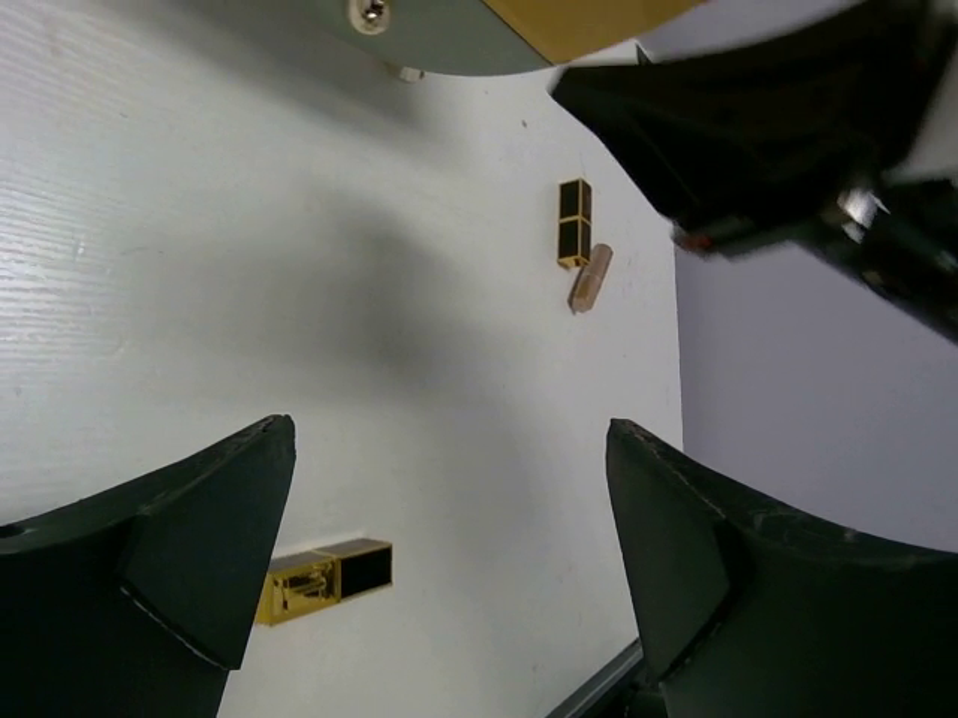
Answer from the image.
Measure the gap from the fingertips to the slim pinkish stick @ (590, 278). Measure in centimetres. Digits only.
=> 41.5
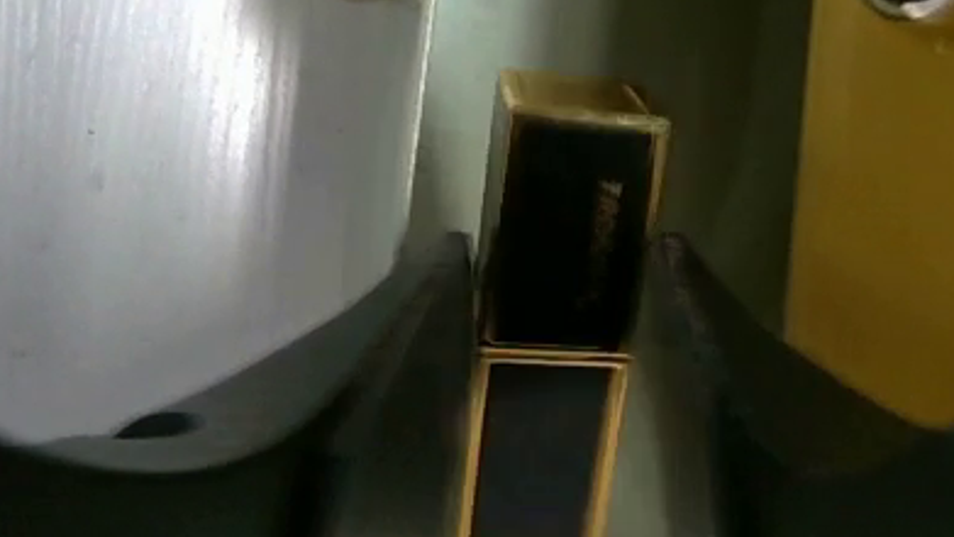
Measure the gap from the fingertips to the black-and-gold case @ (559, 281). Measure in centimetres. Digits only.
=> 1.2
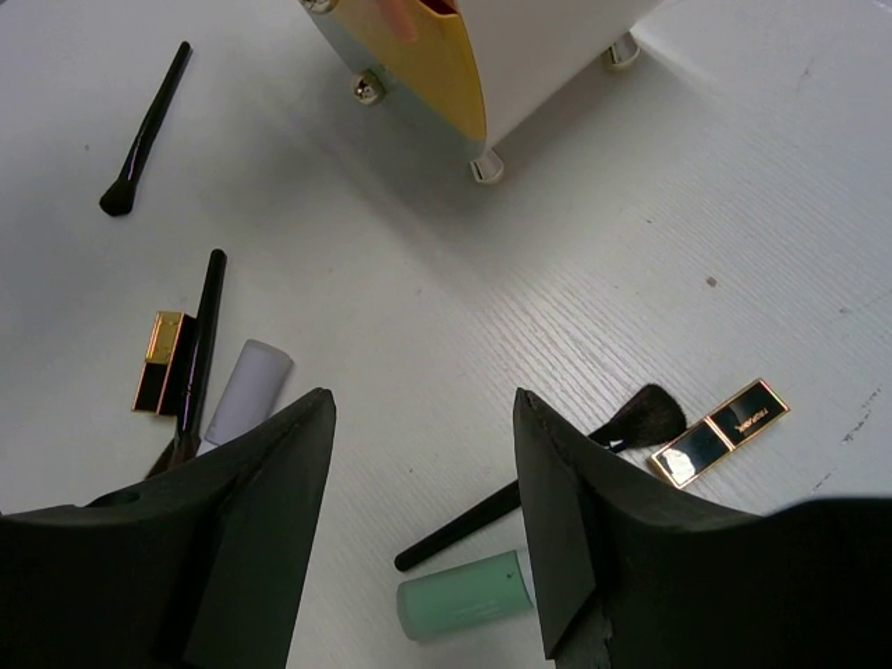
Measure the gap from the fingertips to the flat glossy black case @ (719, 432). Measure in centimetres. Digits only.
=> 21.3
